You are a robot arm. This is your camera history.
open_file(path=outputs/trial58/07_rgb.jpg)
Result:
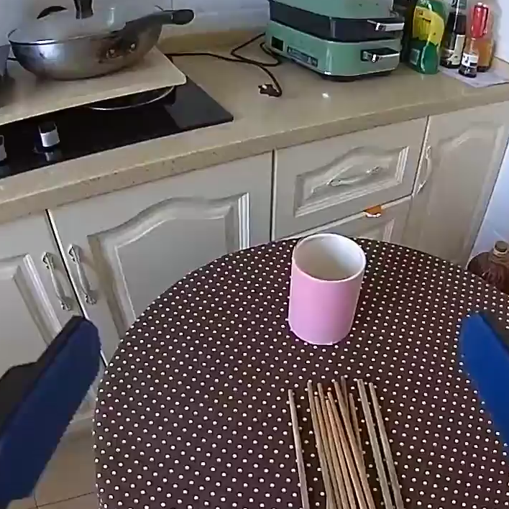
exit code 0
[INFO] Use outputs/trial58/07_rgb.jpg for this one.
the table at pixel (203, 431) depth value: 39.8 centimetres
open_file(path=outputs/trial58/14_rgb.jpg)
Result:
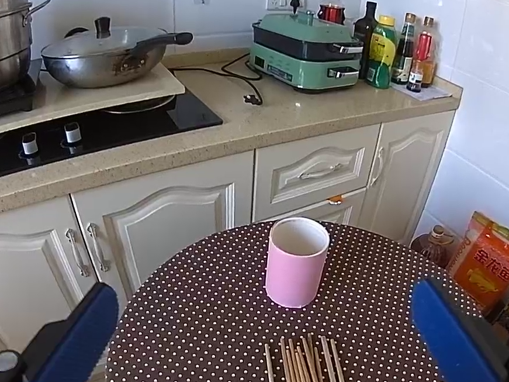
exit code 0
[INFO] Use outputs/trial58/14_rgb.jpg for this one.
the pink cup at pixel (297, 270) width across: 7.8 centimetres
